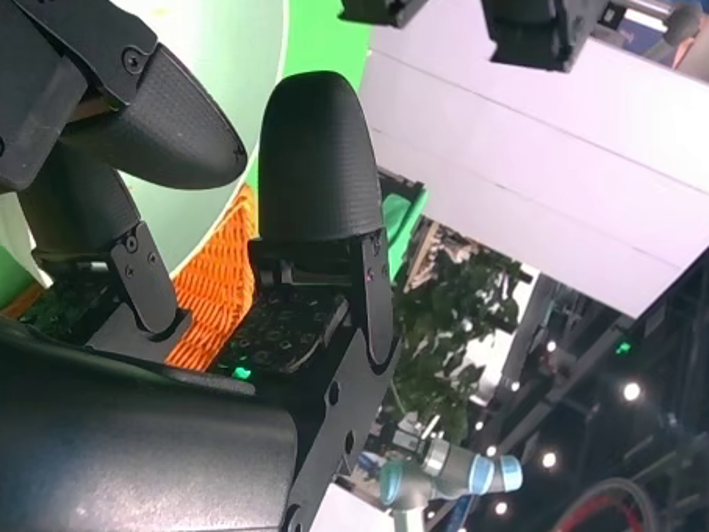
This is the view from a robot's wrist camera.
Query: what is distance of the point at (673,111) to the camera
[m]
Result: 2.271 m
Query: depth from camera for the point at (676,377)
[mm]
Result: 4748 mm
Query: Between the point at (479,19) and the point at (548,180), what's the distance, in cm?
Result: 73.8 cm
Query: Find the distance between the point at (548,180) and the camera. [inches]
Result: 104.8 in
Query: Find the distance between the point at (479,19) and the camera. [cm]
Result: 237.1 cm
